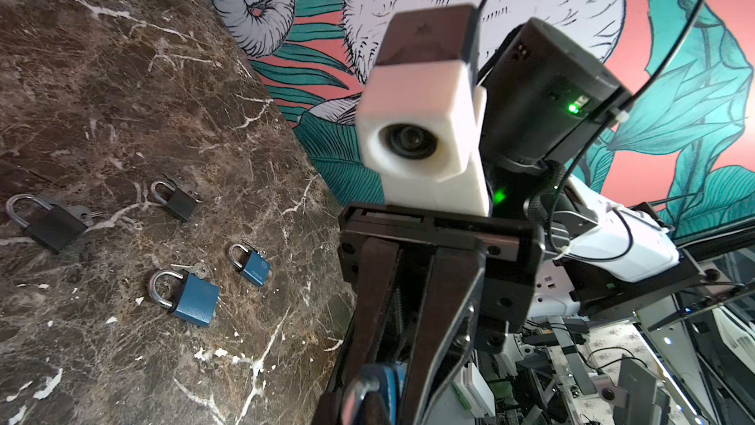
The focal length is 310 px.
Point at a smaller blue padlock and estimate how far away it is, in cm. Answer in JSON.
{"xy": [255, 269], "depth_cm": 41.6}
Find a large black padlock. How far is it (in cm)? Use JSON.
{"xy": [59, 227], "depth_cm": 26.2}
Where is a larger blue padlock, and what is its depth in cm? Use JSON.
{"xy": [198, 293], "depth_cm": 33.3}
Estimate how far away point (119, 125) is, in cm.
35.2
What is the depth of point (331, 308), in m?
0.54
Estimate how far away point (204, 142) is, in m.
0.45
